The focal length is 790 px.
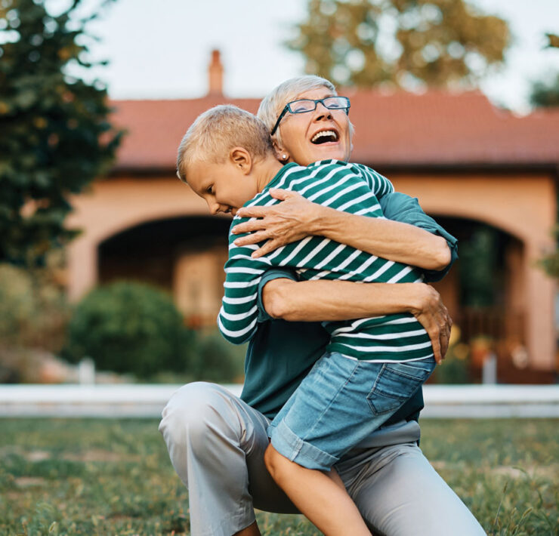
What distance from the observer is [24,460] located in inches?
227

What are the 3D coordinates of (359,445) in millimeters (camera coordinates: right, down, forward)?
(253, 558, 2496)

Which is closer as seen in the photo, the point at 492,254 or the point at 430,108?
the point at 430,108

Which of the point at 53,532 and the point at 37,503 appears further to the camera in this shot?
the point at 37,503

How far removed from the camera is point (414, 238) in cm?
229

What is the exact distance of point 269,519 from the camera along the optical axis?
3.61 meters

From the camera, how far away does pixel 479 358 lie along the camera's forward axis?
16.0 m

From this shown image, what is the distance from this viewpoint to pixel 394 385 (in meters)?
2.25

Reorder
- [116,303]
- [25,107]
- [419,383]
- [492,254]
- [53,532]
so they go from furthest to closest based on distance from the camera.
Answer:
[492,254]
[116,303]
[25,107]
[53,532]
[419,383]

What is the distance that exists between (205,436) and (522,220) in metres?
14.5

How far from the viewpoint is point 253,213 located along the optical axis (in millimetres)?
2326

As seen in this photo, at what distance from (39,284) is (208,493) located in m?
14.7

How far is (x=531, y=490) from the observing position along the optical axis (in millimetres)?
4035

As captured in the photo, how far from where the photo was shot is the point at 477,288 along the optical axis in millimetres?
26188

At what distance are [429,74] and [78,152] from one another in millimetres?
25898

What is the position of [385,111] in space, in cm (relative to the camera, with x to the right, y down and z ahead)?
(250, -369, 1867)

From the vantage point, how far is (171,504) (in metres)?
3.94

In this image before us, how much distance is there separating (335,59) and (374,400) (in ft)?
99.5

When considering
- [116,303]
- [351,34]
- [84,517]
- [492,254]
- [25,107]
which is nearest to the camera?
[84,517]

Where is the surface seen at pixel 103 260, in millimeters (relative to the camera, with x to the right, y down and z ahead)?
(-4290, -175, 19359)

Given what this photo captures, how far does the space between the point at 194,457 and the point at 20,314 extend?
12.0 m

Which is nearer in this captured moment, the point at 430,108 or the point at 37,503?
the point at 37,503

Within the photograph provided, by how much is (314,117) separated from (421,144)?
1425 cm
